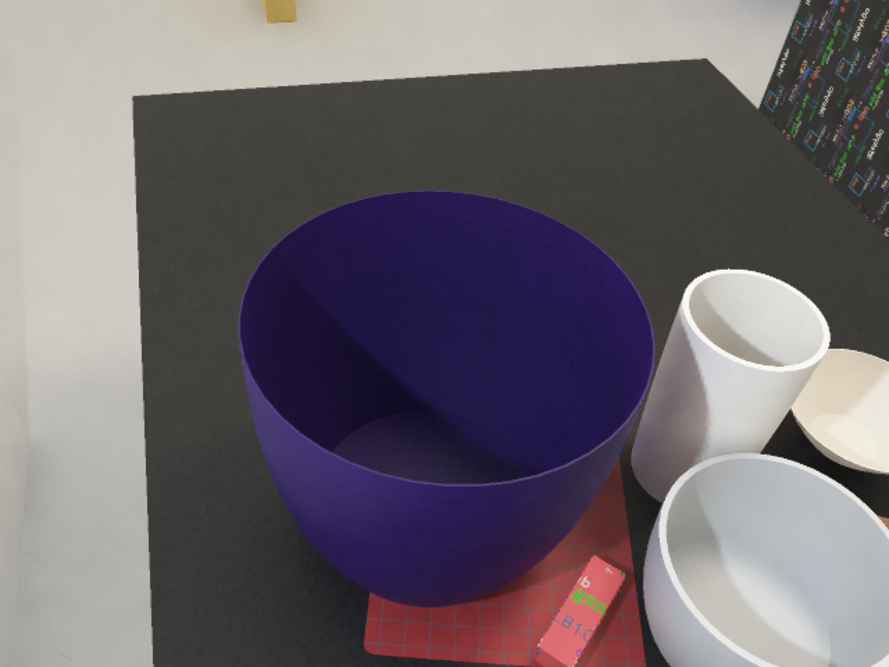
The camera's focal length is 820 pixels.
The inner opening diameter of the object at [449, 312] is 25 centimetres.
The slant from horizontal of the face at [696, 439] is 88°.
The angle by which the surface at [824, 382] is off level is 49°.
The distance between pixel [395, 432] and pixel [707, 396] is 26 centimetres.
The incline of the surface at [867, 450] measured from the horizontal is 0°.
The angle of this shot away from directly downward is 45°.
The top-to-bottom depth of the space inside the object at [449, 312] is 21 centimetres.
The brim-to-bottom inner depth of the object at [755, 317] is 17 centimetres.
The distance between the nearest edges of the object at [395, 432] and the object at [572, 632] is 3 centimetres.
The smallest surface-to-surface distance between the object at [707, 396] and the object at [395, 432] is 4 centimetres.
